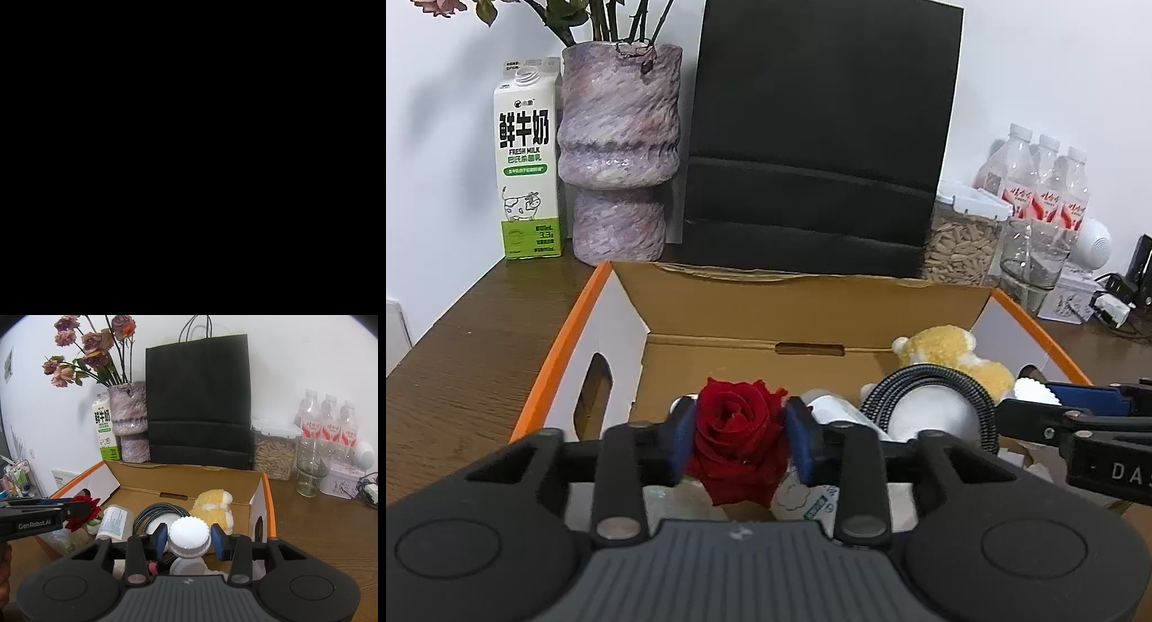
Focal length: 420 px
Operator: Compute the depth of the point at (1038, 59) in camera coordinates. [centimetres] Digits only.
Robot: 42.0
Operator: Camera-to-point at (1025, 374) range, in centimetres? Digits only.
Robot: 28.6
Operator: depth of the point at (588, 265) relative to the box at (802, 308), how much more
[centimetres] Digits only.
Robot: 11.3
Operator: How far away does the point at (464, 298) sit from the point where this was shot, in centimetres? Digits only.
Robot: 34.9
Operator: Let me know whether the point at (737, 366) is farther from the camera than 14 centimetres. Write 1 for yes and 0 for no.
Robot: 1
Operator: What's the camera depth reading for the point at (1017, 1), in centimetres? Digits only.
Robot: 37.8
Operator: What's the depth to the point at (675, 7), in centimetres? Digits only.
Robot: 39.0
